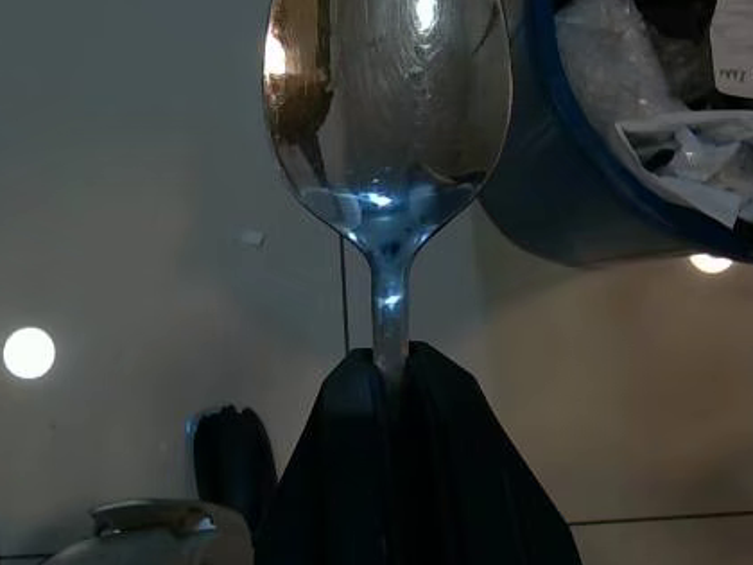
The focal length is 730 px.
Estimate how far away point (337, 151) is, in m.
0.121
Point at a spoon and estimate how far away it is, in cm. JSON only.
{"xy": [386, 45], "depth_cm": 11.8}
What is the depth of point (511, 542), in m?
0.069
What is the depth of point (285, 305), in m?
0.639
